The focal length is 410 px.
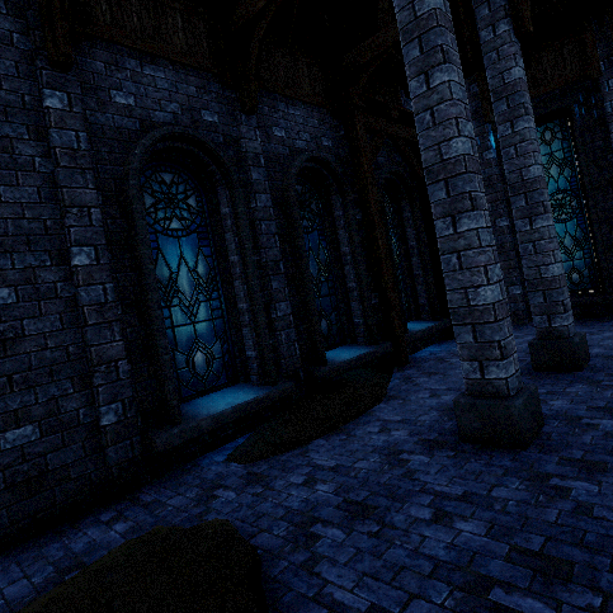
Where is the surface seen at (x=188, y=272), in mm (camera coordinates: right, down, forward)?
(-1879, -557, 6406)

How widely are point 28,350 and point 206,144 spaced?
147 inches

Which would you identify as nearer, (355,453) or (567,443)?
(567,443)

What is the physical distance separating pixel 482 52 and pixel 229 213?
202 inches

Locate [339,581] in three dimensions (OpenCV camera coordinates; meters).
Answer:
(0.23, 1.90, 2.92)

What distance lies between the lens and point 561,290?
659 cm

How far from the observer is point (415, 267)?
11.0 m

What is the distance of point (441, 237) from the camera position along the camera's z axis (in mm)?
4614

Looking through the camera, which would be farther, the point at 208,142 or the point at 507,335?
the point at 208,142

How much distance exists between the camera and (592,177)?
10087 mm

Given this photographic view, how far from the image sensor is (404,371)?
8657 millimetres

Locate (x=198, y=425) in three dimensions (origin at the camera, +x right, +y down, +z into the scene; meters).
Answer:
(-1.43, 1.56, 5.42)

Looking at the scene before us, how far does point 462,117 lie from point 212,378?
5.04m

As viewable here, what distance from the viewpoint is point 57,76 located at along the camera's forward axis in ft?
15.9

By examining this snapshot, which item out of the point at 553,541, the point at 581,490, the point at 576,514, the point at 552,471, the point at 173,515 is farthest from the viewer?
the point at 173,515

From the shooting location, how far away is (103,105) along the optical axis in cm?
527

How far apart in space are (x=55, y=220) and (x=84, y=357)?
167 cm

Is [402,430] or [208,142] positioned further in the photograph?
[208,142]

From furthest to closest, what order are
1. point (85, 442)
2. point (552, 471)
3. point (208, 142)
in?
1. point (208, 142)
2. point (85, 442)
3. point (552, 471)

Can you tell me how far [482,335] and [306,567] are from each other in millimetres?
2850

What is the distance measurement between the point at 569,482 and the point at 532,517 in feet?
2.09

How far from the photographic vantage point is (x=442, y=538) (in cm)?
318

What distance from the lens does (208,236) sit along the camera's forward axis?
6742mm
